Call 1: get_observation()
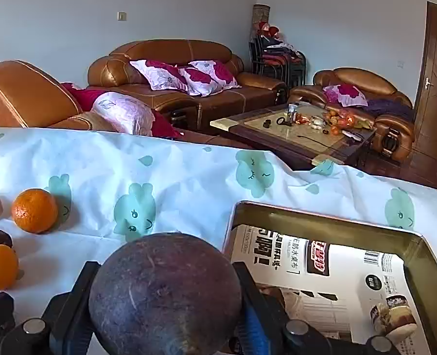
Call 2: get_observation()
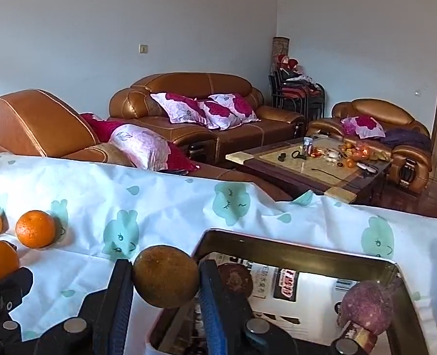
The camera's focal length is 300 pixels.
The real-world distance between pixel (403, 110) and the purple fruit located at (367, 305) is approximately 4.02m.
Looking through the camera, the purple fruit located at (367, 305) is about 0.20m away.
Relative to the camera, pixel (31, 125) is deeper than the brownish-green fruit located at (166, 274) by 0.95m.
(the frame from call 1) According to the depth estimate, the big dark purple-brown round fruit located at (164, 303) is 0.08m from the camera.
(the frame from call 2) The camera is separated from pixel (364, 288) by 0.22m.
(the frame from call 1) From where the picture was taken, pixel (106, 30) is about 2.40m away.
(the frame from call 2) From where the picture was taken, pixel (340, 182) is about 1.55m away.
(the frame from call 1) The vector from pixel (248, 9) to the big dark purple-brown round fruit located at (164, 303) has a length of 4.80m.
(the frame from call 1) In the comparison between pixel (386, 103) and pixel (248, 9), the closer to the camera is pixel (386, 103).
